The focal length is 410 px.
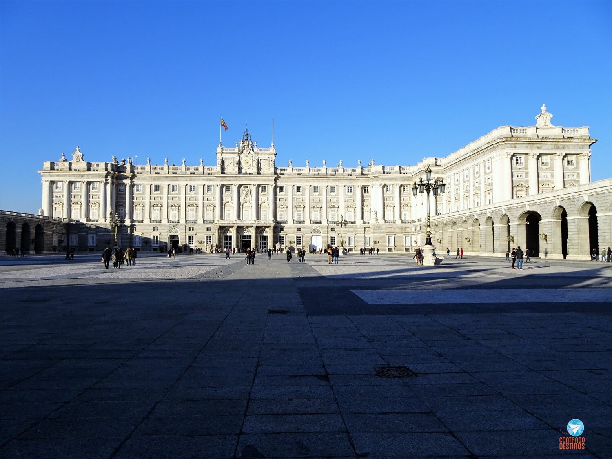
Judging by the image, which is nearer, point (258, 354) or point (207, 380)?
point (207, 380)

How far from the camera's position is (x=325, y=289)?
15.1m

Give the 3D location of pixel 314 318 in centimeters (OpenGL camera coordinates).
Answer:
(19, -194, -895)

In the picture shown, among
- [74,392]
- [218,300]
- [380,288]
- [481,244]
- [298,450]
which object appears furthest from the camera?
[481,244]

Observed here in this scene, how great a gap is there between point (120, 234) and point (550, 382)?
81.5m

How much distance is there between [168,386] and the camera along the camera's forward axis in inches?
181

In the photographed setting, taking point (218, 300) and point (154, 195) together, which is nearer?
point (218, 300)

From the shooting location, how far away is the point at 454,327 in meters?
7.87

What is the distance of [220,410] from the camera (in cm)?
393

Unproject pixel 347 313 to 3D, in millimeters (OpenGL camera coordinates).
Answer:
(964, -1975, -9695)

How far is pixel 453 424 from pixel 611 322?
6735 millimetres

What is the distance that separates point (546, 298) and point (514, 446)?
10.3 m

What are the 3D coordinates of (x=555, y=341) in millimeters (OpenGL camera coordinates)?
(4069, -1827, -6719)

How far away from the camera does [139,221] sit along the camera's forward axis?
259 feet

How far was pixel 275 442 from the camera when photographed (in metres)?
3.28

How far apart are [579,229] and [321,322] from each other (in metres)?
37.6

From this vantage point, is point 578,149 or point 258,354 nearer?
point 258,354

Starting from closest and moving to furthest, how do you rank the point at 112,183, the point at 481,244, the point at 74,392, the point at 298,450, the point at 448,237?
the point at 298,450, the point at 74,392, the point at 481,244, the point at 448,237, the point at 112,183

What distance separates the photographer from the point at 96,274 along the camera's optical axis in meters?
22.0

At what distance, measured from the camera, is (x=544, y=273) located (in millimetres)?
22406

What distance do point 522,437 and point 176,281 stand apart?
54.1ft

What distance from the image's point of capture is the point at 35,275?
2086 centimetres

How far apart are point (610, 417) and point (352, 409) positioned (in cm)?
233
